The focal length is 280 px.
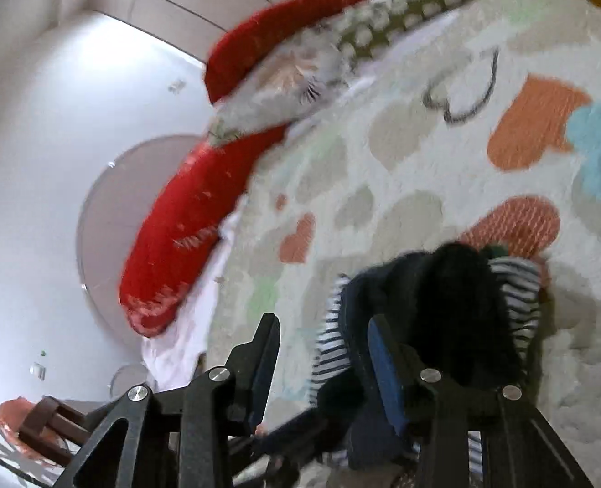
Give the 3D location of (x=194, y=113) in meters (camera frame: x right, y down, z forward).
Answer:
(-0.804, -0.963, 1.818)

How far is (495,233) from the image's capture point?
0.162 metres

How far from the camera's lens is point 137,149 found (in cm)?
155.7

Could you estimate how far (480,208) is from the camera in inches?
7.07

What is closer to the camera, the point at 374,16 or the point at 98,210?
the point at 374,16

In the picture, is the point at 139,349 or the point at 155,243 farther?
the point at 139,349

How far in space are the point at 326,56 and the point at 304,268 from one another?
0.545 m

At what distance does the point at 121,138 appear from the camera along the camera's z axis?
1508mm

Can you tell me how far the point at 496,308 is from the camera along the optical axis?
104 millimetres

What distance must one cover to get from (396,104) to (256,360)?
1.209ft

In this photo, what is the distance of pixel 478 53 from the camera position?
0.746 feet

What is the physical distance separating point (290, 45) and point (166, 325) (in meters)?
1.025

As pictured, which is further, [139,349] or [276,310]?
[139,349]

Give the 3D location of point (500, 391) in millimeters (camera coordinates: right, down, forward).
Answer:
(58, 44, 58)

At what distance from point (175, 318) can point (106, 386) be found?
0.835m

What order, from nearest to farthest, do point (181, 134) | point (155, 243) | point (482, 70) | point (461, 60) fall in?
point (482, 70) → point (461, 60) → point (155, 243) → point (181, 134)

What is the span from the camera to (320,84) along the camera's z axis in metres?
0.555

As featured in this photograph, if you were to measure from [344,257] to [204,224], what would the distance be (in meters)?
0.589

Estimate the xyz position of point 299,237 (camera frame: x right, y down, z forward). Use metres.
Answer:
(-0.001, -0.009, 0.405)

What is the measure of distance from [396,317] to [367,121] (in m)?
0.338

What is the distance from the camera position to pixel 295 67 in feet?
1.941

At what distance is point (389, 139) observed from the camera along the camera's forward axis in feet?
1.042

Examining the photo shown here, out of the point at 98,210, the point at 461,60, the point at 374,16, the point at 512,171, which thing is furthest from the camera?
the point at 98,210
